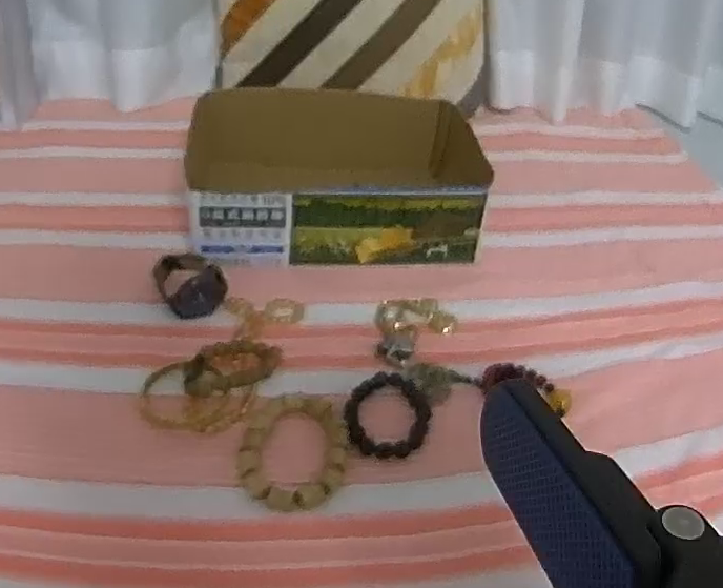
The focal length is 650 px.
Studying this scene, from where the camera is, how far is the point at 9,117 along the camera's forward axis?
0.736 metres

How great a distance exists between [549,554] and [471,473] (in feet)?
1.172

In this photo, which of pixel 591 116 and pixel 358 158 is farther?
pixel 591 116

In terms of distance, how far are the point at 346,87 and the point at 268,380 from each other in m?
0.497

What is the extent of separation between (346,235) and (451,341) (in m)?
0.136

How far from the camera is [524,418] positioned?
103 mm

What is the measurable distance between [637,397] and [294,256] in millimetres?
331

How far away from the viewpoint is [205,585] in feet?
1.130

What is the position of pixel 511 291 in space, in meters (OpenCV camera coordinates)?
(0.143, 0.001, 0.606)

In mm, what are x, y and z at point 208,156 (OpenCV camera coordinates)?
(-170, -154, 702)

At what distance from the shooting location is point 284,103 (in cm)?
69.0

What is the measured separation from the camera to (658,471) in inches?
17.50

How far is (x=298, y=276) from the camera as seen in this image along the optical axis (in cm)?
58.9

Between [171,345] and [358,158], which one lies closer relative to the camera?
[171,345]

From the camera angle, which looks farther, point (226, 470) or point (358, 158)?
point (358, 158)

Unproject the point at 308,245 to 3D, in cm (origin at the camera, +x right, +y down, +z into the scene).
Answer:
(-4.8, -4.4, 58.4)

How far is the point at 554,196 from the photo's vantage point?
30.14 inches

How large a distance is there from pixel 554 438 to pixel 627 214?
0.726m

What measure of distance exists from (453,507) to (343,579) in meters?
0.089

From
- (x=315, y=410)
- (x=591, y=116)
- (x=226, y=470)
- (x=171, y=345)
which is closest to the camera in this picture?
(x=226, y=470)

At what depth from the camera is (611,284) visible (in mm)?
630

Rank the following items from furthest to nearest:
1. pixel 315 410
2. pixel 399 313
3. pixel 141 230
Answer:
pixel 141 230 → pixel 399 313 → pixel 315 410

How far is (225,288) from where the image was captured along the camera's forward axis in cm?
53.0
